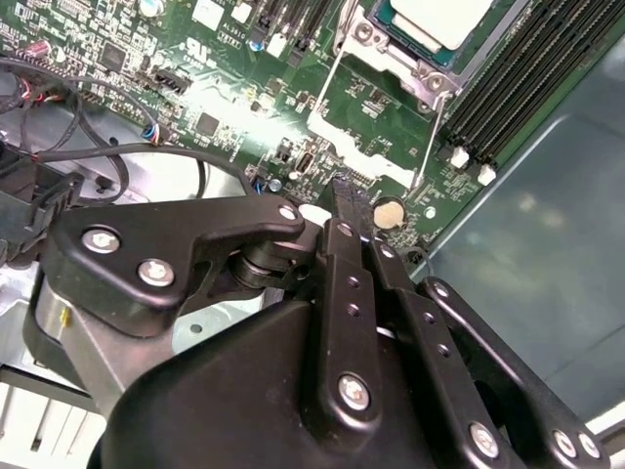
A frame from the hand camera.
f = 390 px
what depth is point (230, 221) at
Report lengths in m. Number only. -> 0.097
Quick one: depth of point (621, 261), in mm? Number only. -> 147
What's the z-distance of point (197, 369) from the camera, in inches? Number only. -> 2.4
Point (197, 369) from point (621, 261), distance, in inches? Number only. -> 6.4
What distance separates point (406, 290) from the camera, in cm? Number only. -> 10.3
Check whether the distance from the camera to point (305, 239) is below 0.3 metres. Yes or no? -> Yes
